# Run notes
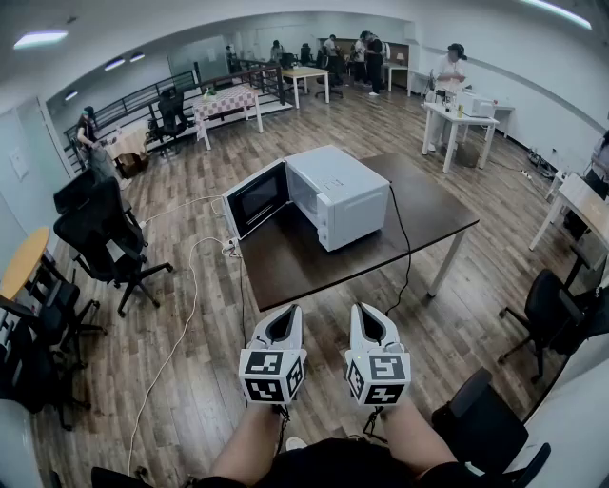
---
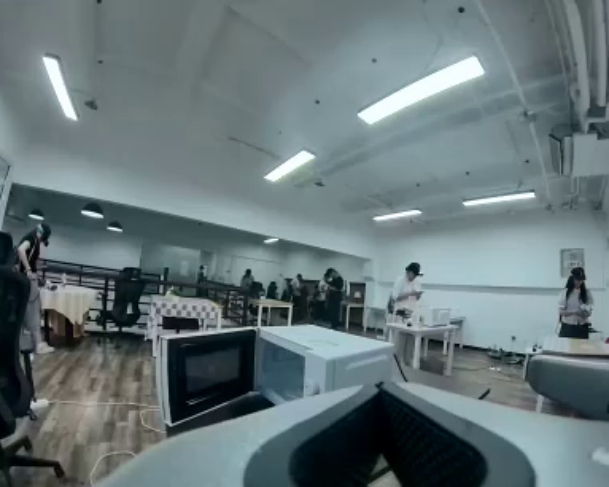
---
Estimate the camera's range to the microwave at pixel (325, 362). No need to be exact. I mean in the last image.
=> Roughly 0.5 m.
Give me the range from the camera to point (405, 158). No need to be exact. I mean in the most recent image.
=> Roughly 3.7 m.
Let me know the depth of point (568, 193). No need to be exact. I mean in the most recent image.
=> Roughly 2.5 m.
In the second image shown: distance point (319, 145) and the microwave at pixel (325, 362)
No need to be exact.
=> Roughly 4.2 m.
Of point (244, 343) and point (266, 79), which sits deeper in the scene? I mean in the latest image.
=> Point (266, 79).
